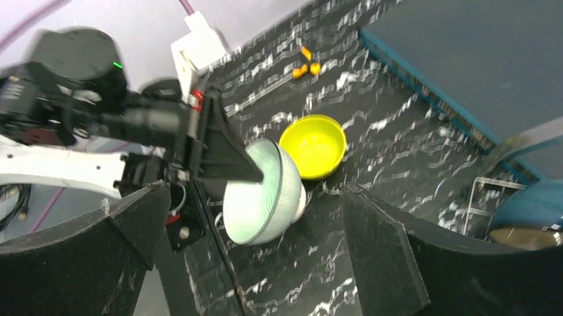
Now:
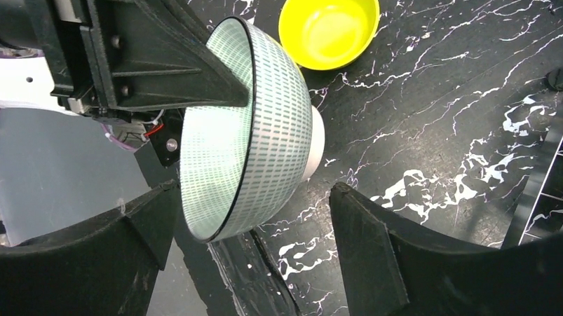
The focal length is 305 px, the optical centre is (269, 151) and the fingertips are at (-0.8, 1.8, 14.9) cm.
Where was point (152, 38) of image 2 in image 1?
[222, 146]
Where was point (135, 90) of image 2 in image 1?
[205, 171]
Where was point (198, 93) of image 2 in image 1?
[237, 175]
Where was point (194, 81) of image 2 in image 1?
[236, 169]
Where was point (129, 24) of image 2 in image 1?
[213, 139]
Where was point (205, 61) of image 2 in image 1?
[246, 159]
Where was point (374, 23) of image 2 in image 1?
[342, 150]
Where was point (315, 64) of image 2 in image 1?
[304, 172]
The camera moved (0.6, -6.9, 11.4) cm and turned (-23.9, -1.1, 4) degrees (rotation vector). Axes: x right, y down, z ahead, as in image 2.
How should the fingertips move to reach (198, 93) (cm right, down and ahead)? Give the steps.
In image 1: (237, 175)
Lens distortion: small
Corrected for the turn = (237, 175) rotated by (23.9, 1.1, -4) degrees = (239, 46)
Shift in y = 46 - 93 = -47 px
Pixels from centre = 46 - 151 = -105 px
Depth = (focal length × move down - pixels from centre × move ahead) / shift = (305 × (-6.9) - (-105) × 11.4) / (-47) = (-2104.5 - (-1197)) / (-47) = -907.5 / (-47) = 19.3 cm
Right of the camera = (x - centre x) × depth / focal length = (198 - 269) × 19.3 / 305 = -4.5 cm
Down from the camera = (y - centre y) × depth / focal length = (93 - 151) × 19.3 / 305 = -3.7 cm
Offset = (right, down, depth) - fingertips = (-4.5, -3.7, 19.3) - (-0.8, 1.8, 14.9) = (-3.7, -5.5, 4.4) cm
If I closed now, would that point be between the fingertips? no
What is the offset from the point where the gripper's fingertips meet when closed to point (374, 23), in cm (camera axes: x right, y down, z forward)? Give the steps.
In image 1: (342, 150)
Lens distortion: small
Corrected for the turn = (342, 150) rotated by (23.9, 1.1, -4) degrees = (351, 8)
Shift in x = 351 - 374 = -23 px
Pixels from centre = 351 - 269 = 82 px
Depth = (focal length × move right - pixels from centre × move ahead) / shift = (305 × 0.6 - 82 × 11.4) / (-23) = (183 - 934.8) / (-23) = -751.8 / (-23) = 32.7 cm
Right of the camera ≈ 11.4 cm
Down from the camera ≈ -13.9 cm
Offset = (right, down, depth) - fingertips = (11.4, -13.9, 32.7) - (-0.8, 1.8, 14.9) = (12.2, -15.7, 17.8) cm
If I closed now, would that point be between the fingertips? no
